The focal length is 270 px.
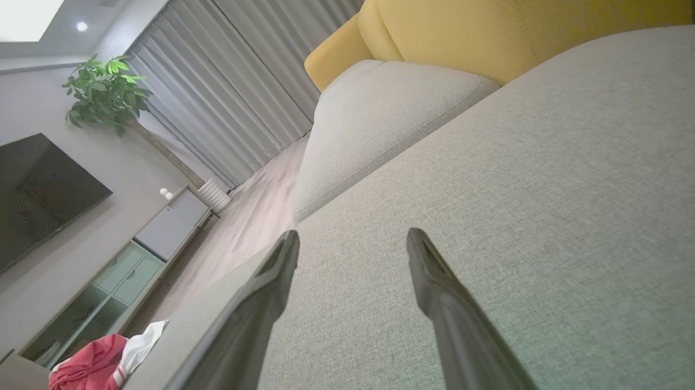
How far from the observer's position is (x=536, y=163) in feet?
0.75

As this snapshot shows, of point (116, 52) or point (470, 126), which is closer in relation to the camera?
point (470, 126)

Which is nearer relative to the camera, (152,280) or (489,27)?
(489,27)

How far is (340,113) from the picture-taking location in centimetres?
106.0

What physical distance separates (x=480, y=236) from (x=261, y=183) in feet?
10.03

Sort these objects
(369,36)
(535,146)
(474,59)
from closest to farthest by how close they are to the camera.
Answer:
(535,146) < (474,59) < (369,36)

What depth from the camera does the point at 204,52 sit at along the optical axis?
337.4 cm

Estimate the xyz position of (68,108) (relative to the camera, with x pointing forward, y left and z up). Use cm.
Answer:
(259.2, 271.8, 85.2)

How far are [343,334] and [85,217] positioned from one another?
2.96m

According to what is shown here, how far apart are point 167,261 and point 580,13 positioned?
2760mm

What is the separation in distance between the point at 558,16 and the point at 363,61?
6.267ft

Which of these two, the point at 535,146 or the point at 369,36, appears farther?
the point at 369,36

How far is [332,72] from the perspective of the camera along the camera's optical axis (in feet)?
8.79

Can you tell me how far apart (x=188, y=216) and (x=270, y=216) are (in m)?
1.31

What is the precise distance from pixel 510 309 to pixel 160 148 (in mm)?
3817

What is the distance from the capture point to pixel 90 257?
6.778ft

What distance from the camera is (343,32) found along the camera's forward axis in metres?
2.53

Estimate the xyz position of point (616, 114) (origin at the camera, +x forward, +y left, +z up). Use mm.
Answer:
(219, -224, 68)

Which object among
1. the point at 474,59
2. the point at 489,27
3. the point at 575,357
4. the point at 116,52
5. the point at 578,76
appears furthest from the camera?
the point at 116,52

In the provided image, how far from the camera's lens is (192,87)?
3.53 meters

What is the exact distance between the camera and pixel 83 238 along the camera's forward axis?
2.09 metres

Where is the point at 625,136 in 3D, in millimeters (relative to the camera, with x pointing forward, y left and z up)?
(197, -208, 44)

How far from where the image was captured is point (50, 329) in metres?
1.56
